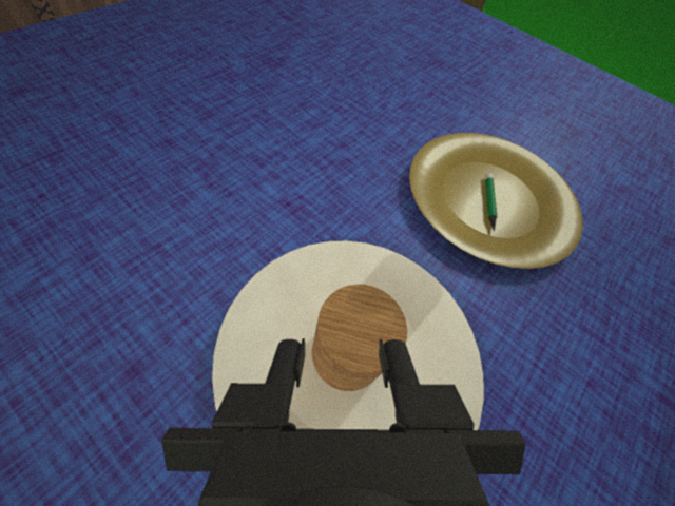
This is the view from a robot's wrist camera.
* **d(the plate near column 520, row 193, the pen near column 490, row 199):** 56 mm
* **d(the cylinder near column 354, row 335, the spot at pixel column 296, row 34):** 549 mm
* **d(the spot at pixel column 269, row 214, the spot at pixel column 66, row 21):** 475 mm
